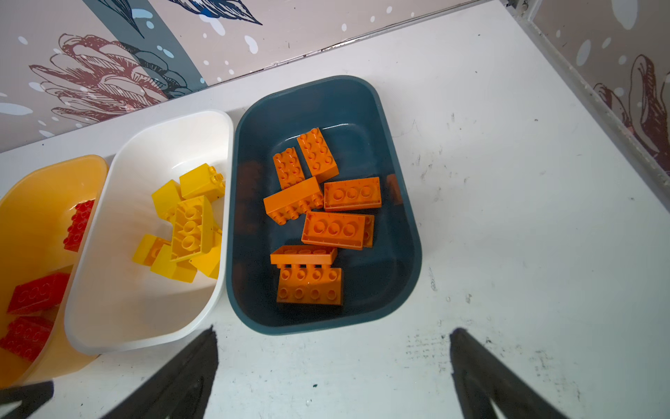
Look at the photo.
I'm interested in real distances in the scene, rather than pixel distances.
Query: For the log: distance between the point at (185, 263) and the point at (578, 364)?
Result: They're about 0.373 m apart.
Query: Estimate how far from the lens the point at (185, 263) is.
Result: It's 0.263 m away.
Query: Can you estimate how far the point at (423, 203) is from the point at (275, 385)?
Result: About 0.227 m.
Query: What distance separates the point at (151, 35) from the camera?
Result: 0.381 m from the camera.
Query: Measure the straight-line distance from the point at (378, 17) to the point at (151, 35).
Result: ~0.377 m
